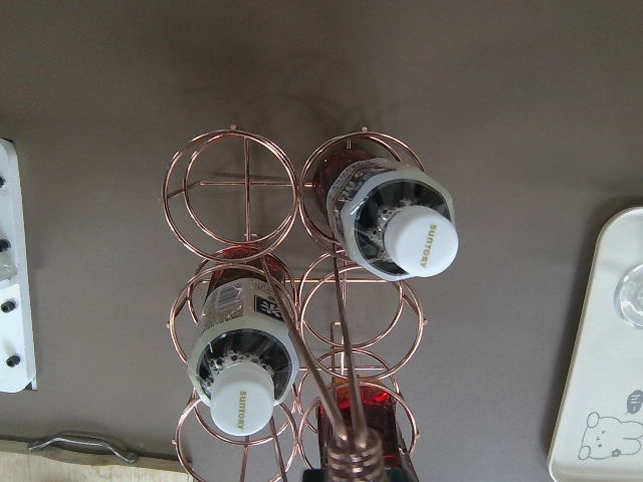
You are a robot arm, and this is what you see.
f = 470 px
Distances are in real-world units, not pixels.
measured distance the spot at pixel x=77, y=228 to the spot at pixel x=122, y=224 - 42 mm.
viewer distance to the spot at pixel x=373, y=276 - 441 mm.
the spot at pixel x=122, y=224 distance to camera - 432 mm.
closer: the spot at pixel x=146, y=461 or the spot at pixel x=38, y=162 - The spot at pixel x=38, y=162.
depth of the spot at pixel x=164, y=293 - 451 mm.
camera range to the spot at pixel x=117, y=95 - 399 mm.
the spot at pixel x=373, y=276 → the spot at pixel x=38, y=162 length - 320 mm.
the spot at pixel x=77, y=228 distance from viewpoint - 434 mm.
